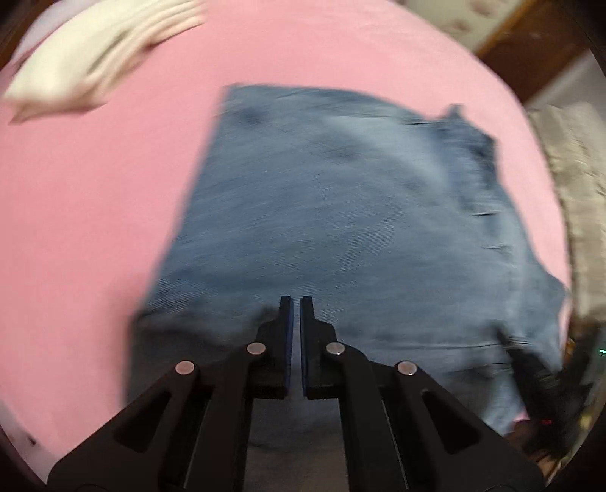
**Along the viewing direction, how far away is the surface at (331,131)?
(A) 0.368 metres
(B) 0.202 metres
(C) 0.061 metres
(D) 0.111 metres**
(B)

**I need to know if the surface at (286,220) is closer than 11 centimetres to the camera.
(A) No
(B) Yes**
(A)

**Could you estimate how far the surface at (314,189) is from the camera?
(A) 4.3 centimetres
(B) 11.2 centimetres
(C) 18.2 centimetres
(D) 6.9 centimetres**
(C)

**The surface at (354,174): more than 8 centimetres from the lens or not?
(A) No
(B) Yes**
(B)

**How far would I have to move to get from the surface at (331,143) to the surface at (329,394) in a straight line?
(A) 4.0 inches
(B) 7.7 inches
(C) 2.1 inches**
(B)

